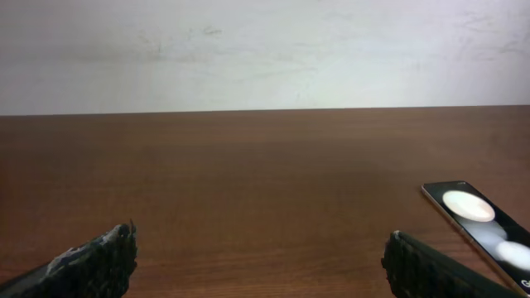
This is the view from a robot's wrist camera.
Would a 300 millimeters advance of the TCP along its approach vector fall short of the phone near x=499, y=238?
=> no
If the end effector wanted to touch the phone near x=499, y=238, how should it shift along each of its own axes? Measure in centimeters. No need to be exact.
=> 26 to the right, 15 down and 16 forward
